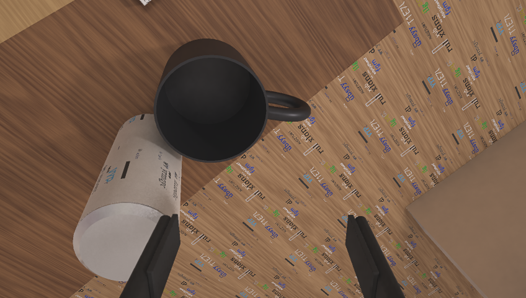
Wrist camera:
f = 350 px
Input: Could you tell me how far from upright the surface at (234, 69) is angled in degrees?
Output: 90
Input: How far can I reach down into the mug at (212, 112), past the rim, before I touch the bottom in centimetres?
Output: 6.4
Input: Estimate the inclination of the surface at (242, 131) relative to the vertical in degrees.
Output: 1
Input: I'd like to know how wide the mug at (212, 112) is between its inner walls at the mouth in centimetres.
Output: 7.1
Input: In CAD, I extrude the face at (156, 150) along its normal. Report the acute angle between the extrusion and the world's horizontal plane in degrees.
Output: 0
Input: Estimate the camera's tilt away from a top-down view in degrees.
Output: 29
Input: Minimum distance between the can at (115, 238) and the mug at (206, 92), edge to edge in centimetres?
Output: 0.7
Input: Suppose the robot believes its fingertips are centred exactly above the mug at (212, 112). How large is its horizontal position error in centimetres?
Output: 1.8
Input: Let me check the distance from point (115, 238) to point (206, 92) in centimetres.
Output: 14.6
